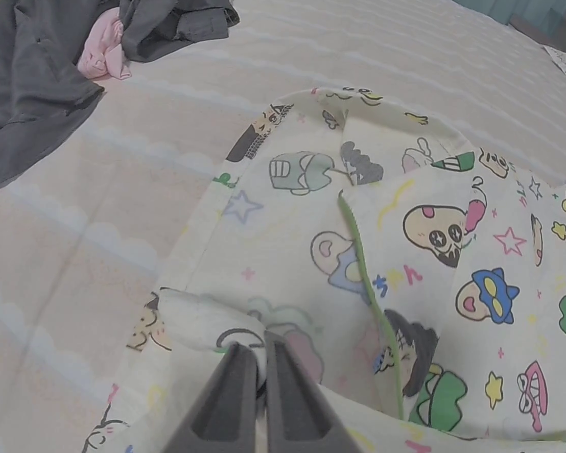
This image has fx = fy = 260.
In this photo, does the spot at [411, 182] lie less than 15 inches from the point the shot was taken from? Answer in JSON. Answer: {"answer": true}
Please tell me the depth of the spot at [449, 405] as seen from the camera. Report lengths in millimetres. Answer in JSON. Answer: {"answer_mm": 119}
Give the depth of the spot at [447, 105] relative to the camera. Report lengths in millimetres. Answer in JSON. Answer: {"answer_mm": 266}
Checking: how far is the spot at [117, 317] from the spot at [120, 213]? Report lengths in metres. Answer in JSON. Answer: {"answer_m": 0.069}
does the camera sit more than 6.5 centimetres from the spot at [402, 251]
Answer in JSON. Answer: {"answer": true}
